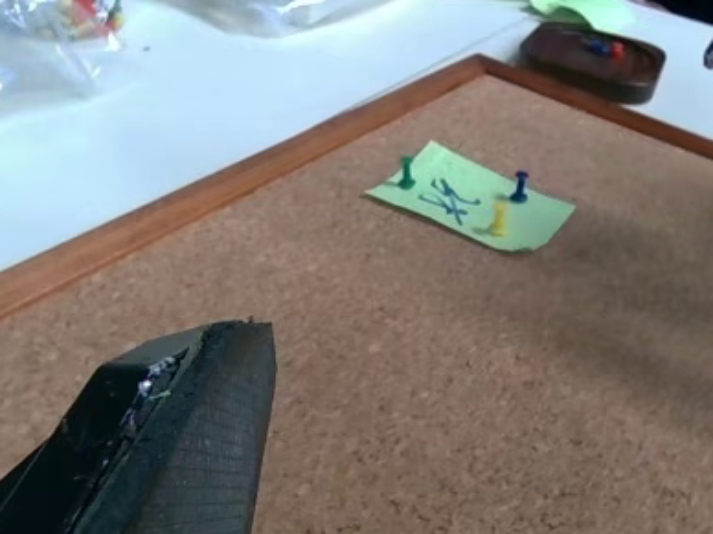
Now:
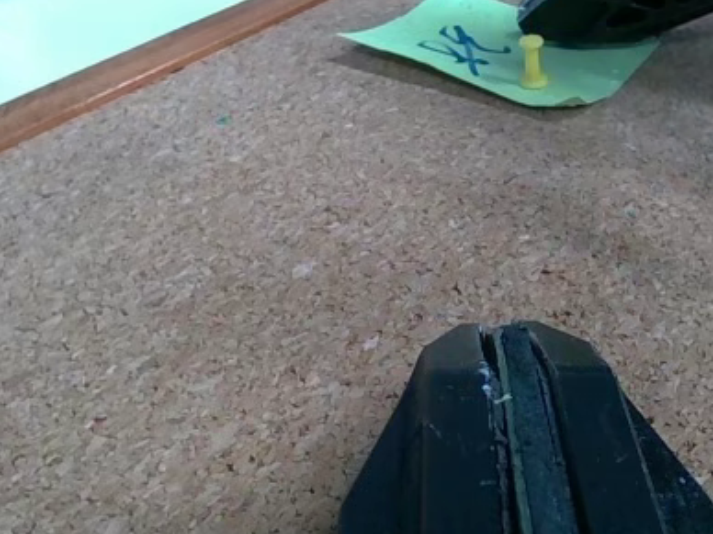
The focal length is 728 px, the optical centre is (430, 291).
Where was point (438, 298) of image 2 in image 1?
[458, 370]
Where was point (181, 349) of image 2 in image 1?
[312, 393]
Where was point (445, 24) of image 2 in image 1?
[434, 177]
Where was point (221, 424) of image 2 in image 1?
[349, 437]
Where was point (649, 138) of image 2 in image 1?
[571, 275]
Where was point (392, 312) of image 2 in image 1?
[433, 377]
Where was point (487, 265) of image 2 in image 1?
[484, 351]
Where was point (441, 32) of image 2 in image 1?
[432, 184]
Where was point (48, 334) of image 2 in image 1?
hidden
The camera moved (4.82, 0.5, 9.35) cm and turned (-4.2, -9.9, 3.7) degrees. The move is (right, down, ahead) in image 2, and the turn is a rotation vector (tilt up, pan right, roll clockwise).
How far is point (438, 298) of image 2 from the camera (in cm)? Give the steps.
Match in image 1: (458, 370)
Lens distortion: small
With the camera's turn undone = (458, 370) rotated by (4.2, 9.9, -3.7) degrees = (589, 311)
Parallax in x = 589 - 438 = 151 px
Pixels from centre = 589 - 430 = 159 px
Depth = (focal length * move right - pixels from centre * move ahead) / parallax = (728 * 4.82 - 159 * 9.35) / 151 = (3508.96 - 1486.65) / 151 = 2022.31 / 151 = 13.4 cm
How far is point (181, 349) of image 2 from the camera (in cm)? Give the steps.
Match in image 1: (312, 393)
Lens distortion: small
With the camera's turn undone = (312, 393) rotated by (4.2, 9.9, -3.7) degrees = (444, 341)
Parallax in x = 444 - 181 = 263 px
Pixels from centre = 444 - 430 = 14 px
Depth = (focal length * move right - pixels from centre * move ahead) / parallax = (728 * 4.82 - 14 * 9.35) / 263 = (3508.96 - 130.9) / 263 = 3378.06 / 263 = 12.8 cm
